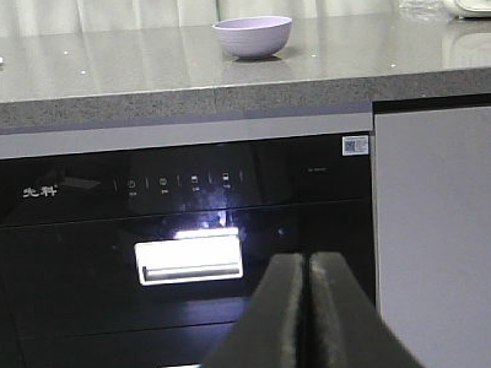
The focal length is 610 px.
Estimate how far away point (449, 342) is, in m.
1.04
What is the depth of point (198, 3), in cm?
143.6
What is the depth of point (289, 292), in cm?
9.8
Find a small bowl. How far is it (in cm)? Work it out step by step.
Pixel: (251, 37)
Edges: (217, 37), (287, 37)
Size in pixels = 287 - 217 = 70 px
True size ≈ 11.3 cm
Depth = focal length × true size / size in pixels = 610 × 11.3 / 70 = 98.5 cm
